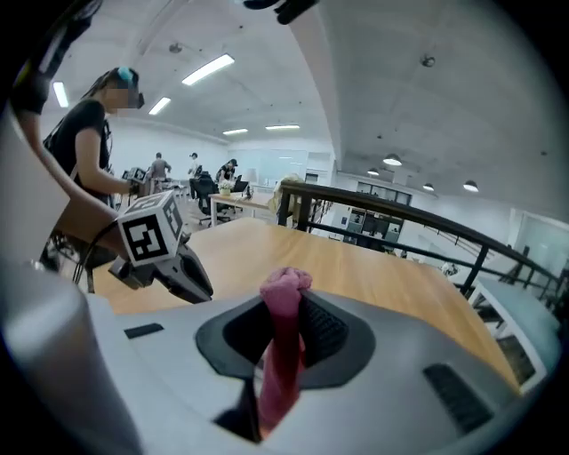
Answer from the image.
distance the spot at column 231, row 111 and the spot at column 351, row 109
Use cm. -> About 419.3 centimeters apart.
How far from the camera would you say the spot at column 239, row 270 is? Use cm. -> It's roughly 36.5 centimeters from the lens.
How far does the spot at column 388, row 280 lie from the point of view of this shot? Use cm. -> Looks like 39.8 centimeters.
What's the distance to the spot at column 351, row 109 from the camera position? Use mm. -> That's 2708 millimeters.
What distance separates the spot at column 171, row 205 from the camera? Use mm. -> Approximately 153 millimeters.
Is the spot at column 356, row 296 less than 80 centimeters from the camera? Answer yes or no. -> Yes.
